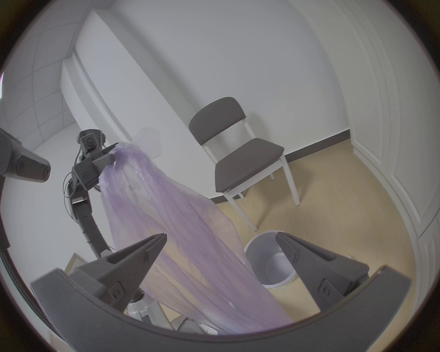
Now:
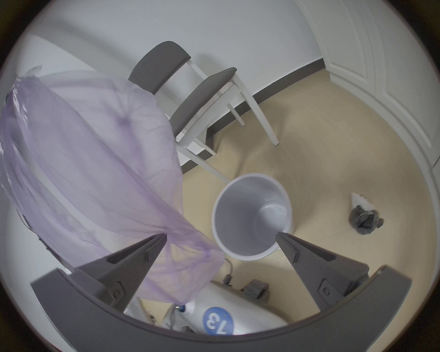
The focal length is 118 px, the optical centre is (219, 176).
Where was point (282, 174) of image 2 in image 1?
[297, 230]
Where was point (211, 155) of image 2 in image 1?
[240, 198]
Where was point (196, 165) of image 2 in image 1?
[226, 201]
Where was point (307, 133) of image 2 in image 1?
[324, 201]
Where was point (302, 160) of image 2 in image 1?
[314, 223]
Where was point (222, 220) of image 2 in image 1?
[248, 258]
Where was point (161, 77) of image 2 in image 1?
[219, 127]
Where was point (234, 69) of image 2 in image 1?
[282, 149]
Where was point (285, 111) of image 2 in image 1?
[310, 176]
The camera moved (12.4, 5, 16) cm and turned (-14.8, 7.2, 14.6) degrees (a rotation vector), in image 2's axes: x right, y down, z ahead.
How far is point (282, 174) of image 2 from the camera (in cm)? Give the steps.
Match in image 1: (297, 230)
Lens distortion: too large to triangulate
Estimated depth: about 50.6 cm
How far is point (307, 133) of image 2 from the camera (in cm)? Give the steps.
Match in image 1: (324, 201)
Lens distortion: too large to triangulate
Estimated depth: about 48.6 cm
